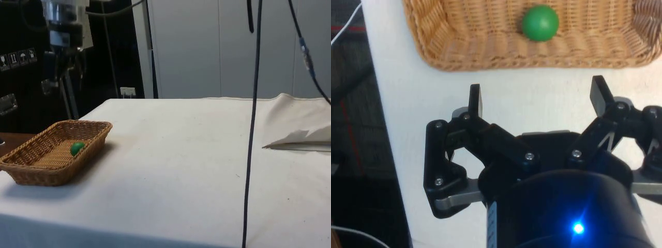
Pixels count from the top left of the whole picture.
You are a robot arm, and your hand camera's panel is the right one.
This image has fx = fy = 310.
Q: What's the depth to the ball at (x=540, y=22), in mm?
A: I'd say 363 mm.
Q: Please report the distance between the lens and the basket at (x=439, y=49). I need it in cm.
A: It's 40.1 cm away.
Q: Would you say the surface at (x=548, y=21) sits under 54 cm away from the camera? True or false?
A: true
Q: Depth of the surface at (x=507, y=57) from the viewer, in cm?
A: 38.4 cm from the camera.
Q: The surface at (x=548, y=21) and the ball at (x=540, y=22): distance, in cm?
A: Looks like 1.0 cm.
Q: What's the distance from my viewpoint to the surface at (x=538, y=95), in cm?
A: That's 47.1 cm.
